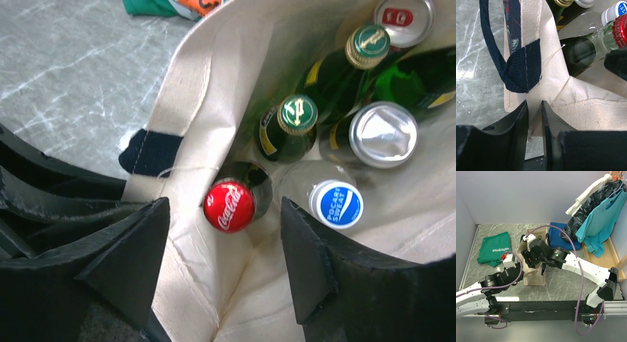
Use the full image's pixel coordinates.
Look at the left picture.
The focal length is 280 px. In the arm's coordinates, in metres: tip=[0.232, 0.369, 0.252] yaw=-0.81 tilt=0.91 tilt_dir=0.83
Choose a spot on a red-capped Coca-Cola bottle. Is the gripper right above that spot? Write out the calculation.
Red-capped Coca-Cola bottle: pixel (229, 207)
Where the gripper would land: (223, 204)
Gap right in the picture ≈ 0.004 m
Gap up in the picture ≈ -0.001 m
Picture right, in the arm's axes = (cos(yaw), sin(yaw)) = (cos(-0.81), sin(-0.81)) = (0.689, -0.724)
Picture up, in the arm's axes = (-sin(yaw), cos(yaw)) = (0.724, 0.689)
Move = gap right × picture right + gap up × picture up = 0.004 × (0.689, -0.724) + (-0.001) × (0.724, 0.689) = (0.002, -0.004) m
Target = tip + move = (0.232, 0.369) + (0.002, -0.004) = (0.234, 0.365) m
Length of the move = √(0.002² + (-0.004)²) = 0.004 m
Lined up (within 0.02 m)? 0.004 < 0.02, so yes
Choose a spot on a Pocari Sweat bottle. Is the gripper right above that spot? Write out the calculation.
Pocari Sweat bottle: pixel (337, 203)
Where the gripper would land: (223, 204)
Gap right in the picture ≈ 0.067 m
Gap up in the picture ≈ -0.002 m
Picture right, in the arm's axes = (cos(yaw), sin(yaw)) = (cos(-0.81), sin(-0.81)) = (0.689, -0.724)
Picture up, in the arm's axes = (-sin(yaw), cos(yaw)) = (0.724, 0.689)
Move = gap right × picture right + gap up × picture up = 0.067 × (0.689, -0.724) + (-0.002) × (0.724, 0.689) = (0.045, -0.050) m
Target = tip + move = (0.232, 0.369) + (0.045, -0.050) = (0.277, 0.319) m
Length of the move = √(0.045² + (-0.050)²) = 0.067 m
Lined up (within 0.02 m)? 0.067 ≥ 0.02, so no
